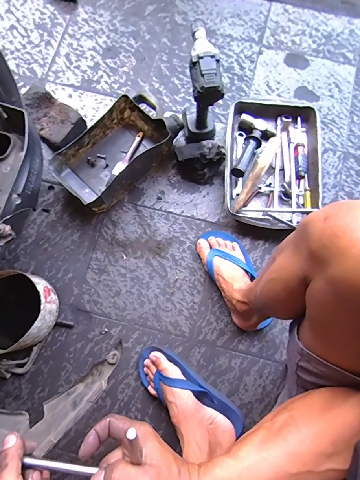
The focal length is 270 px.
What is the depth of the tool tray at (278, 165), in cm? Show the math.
Opposite edges: (273, 100), (273, 229)
Real size ≈ 33.8 cm
Apparent size = 229 - 100 = 129 px
Depth = focal length * real size / apparent size = 270 * 33.8 / 129 = 70.7 cm
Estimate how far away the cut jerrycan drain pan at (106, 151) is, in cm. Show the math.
Opposite edges: (82, 202), (176, 116)
Real size ≈ 33.2 cm
Apparent size = sqrt((176 - 82)^2 + (202 - 116)^2) = 127 px
Depth = focal length * real size / apparent size = 270 * 33.2 / 127 = 70.6 cm
